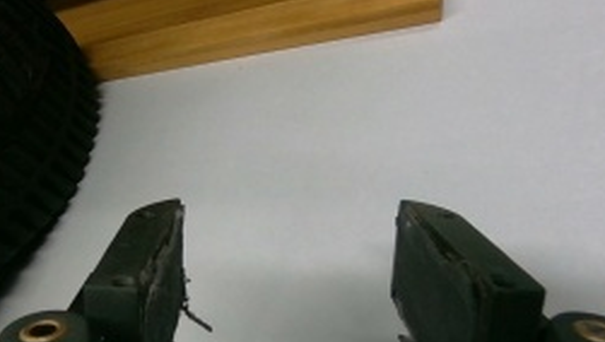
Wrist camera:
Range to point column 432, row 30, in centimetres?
I'd estimate 19.3 centimetres.
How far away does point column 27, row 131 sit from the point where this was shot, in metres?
It's about 0.183 metres away.
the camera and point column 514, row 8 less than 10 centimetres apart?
Nope.
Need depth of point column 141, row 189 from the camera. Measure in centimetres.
Looks like 18.6 centimetres.
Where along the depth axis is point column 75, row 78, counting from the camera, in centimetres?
Roughly 22.3 centimetres.
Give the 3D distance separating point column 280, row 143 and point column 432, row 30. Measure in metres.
~0.067 metres
